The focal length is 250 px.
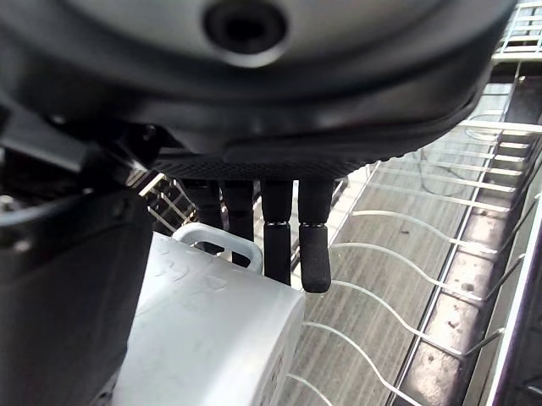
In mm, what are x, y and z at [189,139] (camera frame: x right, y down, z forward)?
(-19, -18, 61)

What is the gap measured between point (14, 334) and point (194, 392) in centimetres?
5.4

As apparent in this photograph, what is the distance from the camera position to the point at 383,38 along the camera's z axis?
4.3cm

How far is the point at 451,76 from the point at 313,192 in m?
0.089

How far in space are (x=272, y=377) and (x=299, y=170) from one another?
0.249ft

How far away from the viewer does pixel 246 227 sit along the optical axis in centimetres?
15.4

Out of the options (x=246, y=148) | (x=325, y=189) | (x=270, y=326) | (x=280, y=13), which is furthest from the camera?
(x=325, y=189)

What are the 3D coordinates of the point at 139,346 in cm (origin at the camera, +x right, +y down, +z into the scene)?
(-4.1, 4.2, 8.1)

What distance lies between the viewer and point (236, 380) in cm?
8.2

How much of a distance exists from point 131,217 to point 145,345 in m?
0.049

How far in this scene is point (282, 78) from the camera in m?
0.048

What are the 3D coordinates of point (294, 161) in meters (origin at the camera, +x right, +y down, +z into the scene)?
(0.007, -0.015, 0.075)

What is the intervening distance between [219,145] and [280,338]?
73 millimetres

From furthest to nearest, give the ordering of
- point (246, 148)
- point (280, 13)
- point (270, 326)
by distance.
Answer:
point (270, 326) > point (246, 148) > point (280, 13)

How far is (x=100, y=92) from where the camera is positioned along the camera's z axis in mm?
46

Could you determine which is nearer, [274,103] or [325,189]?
[274,103]

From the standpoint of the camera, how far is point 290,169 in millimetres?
85

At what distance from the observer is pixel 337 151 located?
0.220ft

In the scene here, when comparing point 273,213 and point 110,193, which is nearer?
point 110,193

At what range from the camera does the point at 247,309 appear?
0.097m

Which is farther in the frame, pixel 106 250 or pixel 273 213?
pixel 273 213

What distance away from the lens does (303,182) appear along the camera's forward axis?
13.8 centimetres
